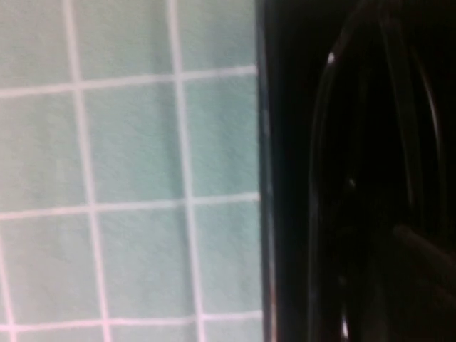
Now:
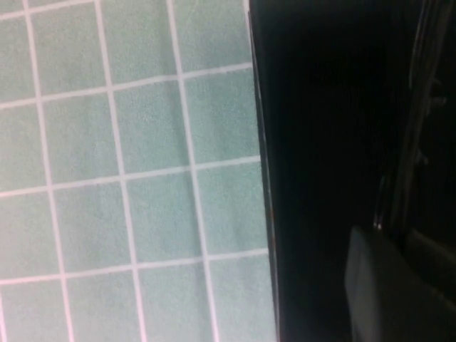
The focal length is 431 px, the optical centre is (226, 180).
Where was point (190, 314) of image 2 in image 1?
out of view
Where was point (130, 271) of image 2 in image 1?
[100, 327]
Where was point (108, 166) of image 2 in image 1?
[73, 192]
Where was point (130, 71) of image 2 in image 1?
[106, 64]
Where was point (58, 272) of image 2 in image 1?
[5, 323]
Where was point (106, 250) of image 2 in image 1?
[69, 301]
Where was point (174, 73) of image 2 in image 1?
[171, 72]
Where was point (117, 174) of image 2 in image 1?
[85, 203]
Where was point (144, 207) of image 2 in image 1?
[121, 249]
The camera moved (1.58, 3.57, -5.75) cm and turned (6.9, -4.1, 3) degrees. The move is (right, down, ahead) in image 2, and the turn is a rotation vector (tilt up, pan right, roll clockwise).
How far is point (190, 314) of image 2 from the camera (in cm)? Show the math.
Match in image 1: out of view, so can't triangulate
Depth ≈ 22.6 cm
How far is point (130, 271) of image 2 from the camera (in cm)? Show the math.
Match in image 1: (100, 327)
Lens distortion: small
Without the rotation = (100, 327) rotated by (-6.9, 4.1, -3) degrees = (137, 390)
Disparity in y = 390 − 271 = 119 px
Pixels from centre = 390 − 180 = 210 px
Depth = (focal length × move down − pixels from centre × move ahead) / disparity = (431 × 3.57 − 210 × (-5.75)) / 119 = (1538.67 − (-1207.5)) / 119 = 2746.17 / 119 = 23.1 cm
